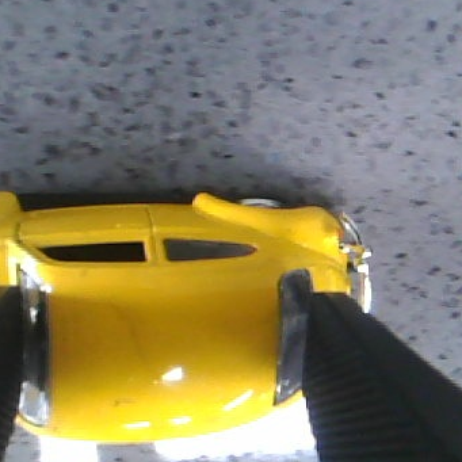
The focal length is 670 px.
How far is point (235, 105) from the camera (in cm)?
15.0
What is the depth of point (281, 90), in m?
0.151
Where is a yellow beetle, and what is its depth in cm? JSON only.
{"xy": [163, 323], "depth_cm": 11.0}
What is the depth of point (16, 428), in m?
0.154
